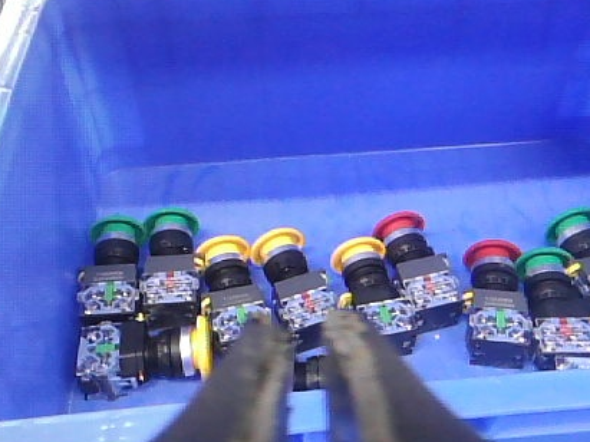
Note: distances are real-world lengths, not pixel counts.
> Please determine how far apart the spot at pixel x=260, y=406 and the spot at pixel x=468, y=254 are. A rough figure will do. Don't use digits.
forty centimetres
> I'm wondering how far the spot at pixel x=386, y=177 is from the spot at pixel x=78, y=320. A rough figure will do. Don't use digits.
twenty-five centimetres
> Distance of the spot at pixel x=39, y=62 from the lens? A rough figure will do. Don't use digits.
forty-two centimetres
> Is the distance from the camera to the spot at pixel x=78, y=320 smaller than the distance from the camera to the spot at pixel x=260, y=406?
no
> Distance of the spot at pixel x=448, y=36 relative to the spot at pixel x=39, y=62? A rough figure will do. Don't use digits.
twenty-seven centimetres
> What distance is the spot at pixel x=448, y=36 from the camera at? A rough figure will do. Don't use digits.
forty-nine centimetres
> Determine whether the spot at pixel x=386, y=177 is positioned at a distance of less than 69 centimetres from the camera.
yes
